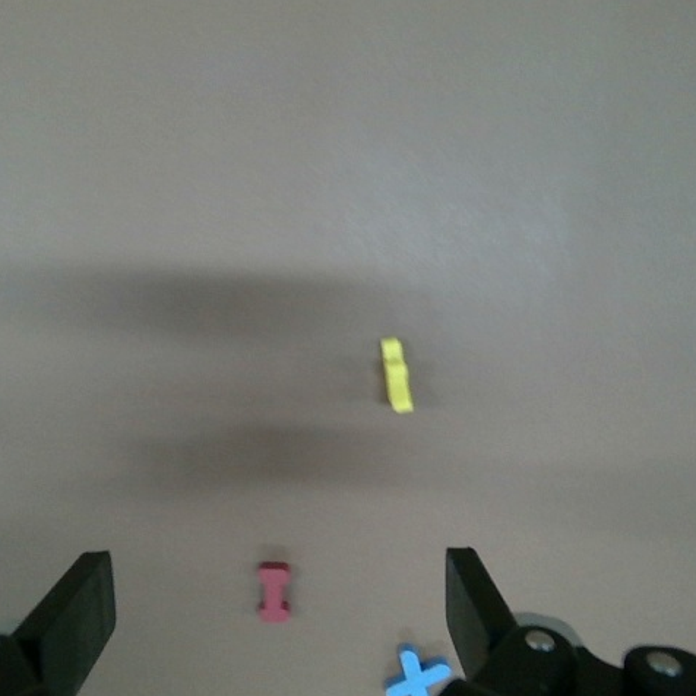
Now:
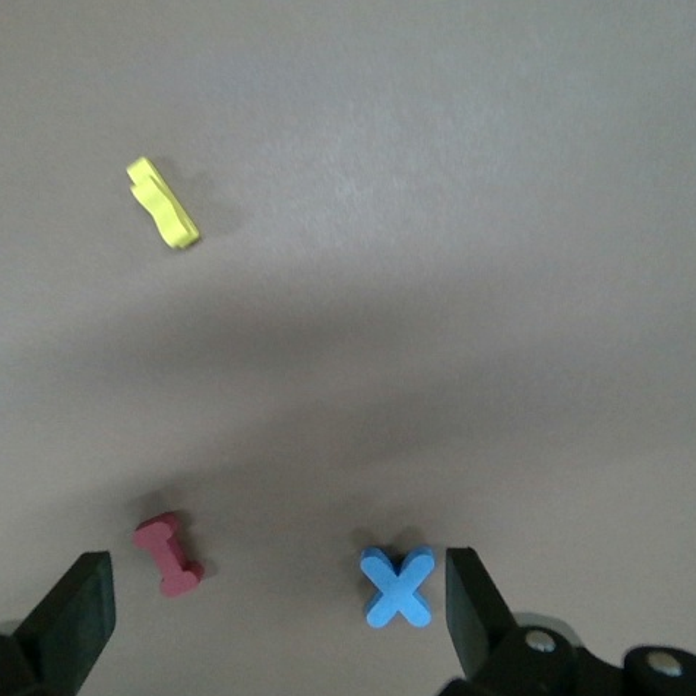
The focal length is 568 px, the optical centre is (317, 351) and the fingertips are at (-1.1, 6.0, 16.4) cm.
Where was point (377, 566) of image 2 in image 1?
[411, 659]
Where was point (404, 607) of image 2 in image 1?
[415, 693]
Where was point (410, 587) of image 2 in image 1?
[426, 683]
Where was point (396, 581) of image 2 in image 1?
[419, 675]
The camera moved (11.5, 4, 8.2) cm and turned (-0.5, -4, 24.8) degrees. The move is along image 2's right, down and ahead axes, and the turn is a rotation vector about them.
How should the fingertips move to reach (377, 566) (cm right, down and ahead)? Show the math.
Match in image 1: (411, 659)
Lens distortion: small
Without the rotation = (411, 659) rotated by (0.5, 4, -24.8) degrees = (573, 582)
Disparity in x = 573 - 377 = 196 px
Pixels from centre = 573 - 317 = 256 px
Depth = (focal length * move right - pixels from centre * move ahead) / disparity = (568 * 11.5 - 256 * 8.2) / 196 = (6532 - 2099.2) / 196 = 4432.8 / 196 = 22.6 cm
Right of the camera = (x - centre x) * depth / focal length = (377 - 317) * 22.6 / 568 = 2.4 cm
Down from the camera = (y - centre y) * depth / focal length = (566 - 351) * 22.6 / 568 = 8.6 cm
From the fingertips = (right, down, depth) - fingertips = (2.4, 8.6, 22.6) - (-1.1, 6.0, 16.4) = (3.5, 2.6, 6.2) cm
Between the fingers? no
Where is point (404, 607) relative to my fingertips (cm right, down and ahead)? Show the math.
Match in image 1: (415, 693)
Lens distortion: small
Without the rotation = (415, 693) rotated by (0.5, 4, -24.8) degrees = (592, 612)
Disparity in x = 592 - 404 = 188 px
Pixels from centre = 592 - 317 = 275 px
Depth = (focal length * move right - pixels from centre * move ahead) / disparity = (568 * 11.5 - 275 * 8.2) / 188 = (6532 - 2255) / 188 = 4277 / 188 = 22.8 cm
Right of the camera = (x - centre x) * depth / focal length = (404 - 317) * 22.8 / 568 = 3.5 cm
Down from the camera = (y - centre y) * depth / focal length = (607 - 351) * 22.8 / 568 = 10.3 cm
From the fingertips = (right, down, depth) - fingertips = (3.5, 10.3, 22.8) - (-1.1, 6.0, 16.4) = (4.6, 4.3, 6.4) cm
Between the fingers? no
